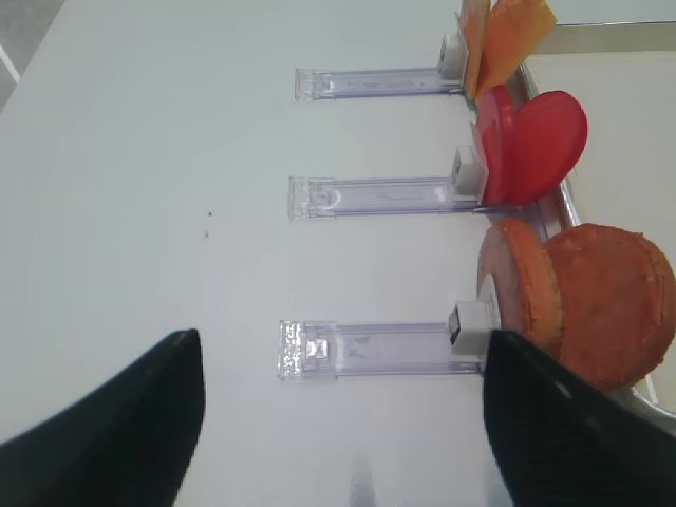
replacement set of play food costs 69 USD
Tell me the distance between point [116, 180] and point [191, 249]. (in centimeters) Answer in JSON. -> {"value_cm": 10.4}
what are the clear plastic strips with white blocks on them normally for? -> They look like guides or holders for keeping items lined up in a row.
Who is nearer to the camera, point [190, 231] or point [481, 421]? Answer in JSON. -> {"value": "point [481, 421]"}
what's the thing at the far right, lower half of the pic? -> a round brown patty-like disc, maybe toy food
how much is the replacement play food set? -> 69 USD
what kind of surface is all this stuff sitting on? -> a plain white tabletop
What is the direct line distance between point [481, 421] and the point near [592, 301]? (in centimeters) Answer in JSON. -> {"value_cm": 9.4}
